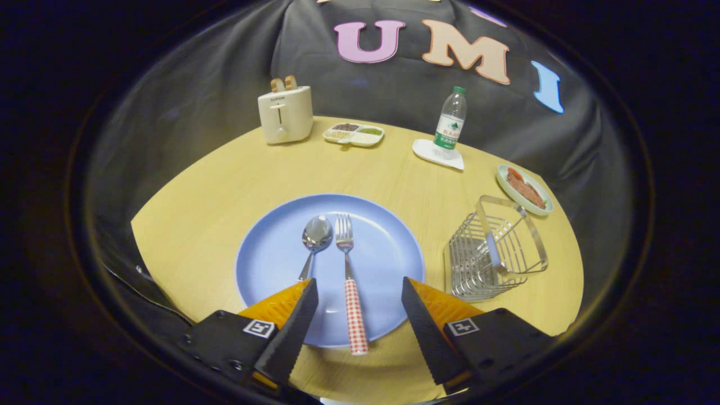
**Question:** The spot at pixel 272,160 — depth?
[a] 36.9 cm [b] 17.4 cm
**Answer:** [a]

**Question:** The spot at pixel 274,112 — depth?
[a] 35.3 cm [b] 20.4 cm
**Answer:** [a]

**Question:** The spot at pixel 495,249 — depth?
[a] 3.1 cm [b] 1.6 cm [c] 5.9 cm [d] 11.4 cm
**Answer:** [d]

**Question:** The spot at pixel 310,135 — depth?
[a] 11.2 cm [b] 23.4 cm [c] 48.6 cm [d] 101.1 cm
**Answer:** [c]

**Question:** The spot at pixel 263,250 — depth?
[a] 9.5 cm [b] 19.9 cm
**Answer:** [b]

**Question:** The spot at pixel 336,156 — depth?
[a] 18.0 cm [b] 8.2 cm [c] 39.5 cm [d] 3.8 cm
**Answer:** [c]

